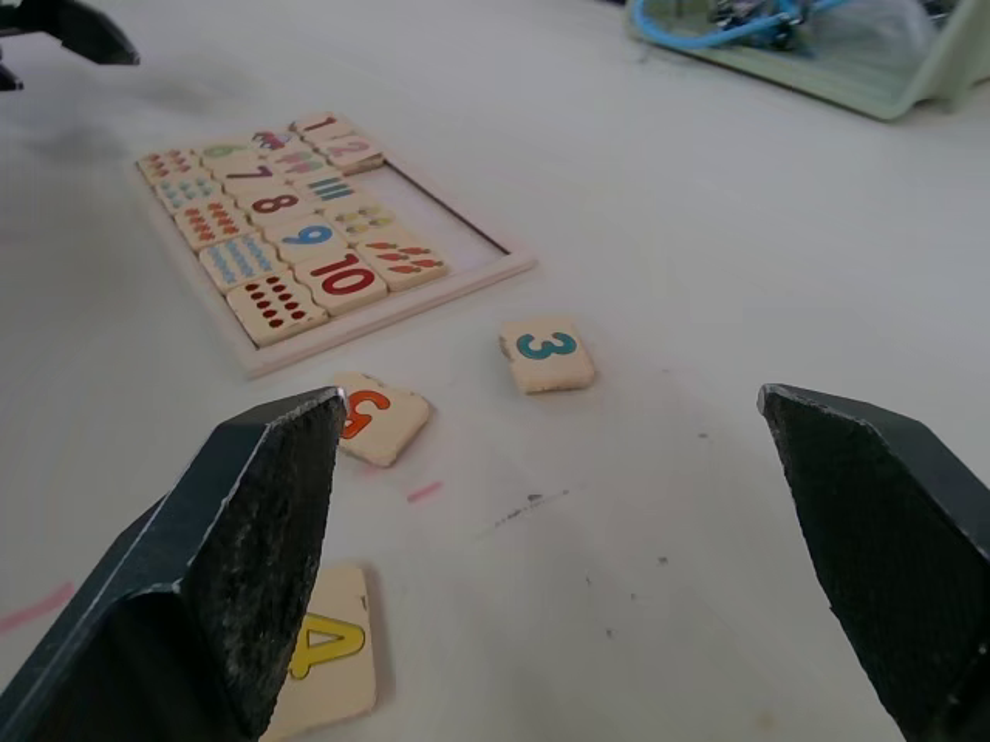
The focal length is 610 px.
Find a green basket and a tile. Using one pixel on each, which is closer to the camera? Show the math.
Green basket: pixel (885, 93), depth ~ 39.6 cm
Tile: pixel (545, 351), depth ~ 21.2 cm
Compare the depths: 21.2 < 39.6
Closer: tile
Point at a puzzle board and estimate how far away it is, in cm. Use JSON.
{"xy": [311, 243], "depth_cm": 26.0}
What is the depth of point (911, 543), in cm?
6.7
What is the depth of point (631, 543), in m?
0.161
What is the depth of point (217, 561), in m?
0.060
